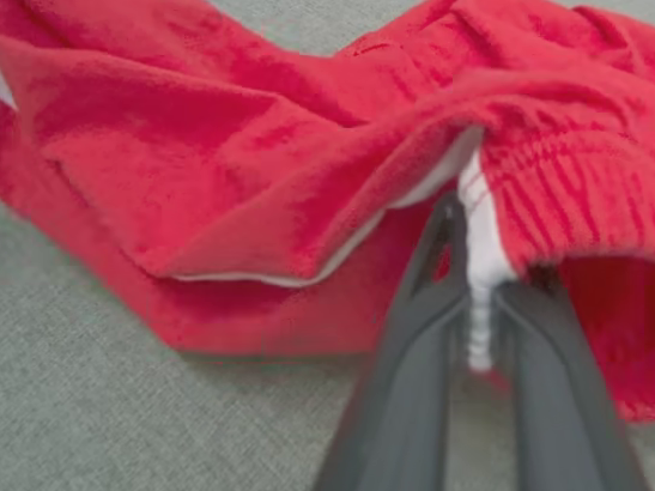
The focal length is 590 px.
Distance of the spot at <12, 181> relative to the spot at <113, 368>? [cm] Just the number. 6.2
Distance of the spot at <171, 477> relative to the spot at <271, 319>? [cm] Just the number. 4.6
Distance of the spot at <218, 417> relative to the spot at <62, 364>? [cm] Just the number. 5.1
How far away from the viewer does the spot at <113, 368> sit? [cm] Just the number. 19.1
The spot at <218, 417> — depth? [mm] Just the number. 174
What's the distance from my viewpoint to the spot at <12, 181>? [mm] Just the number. 197
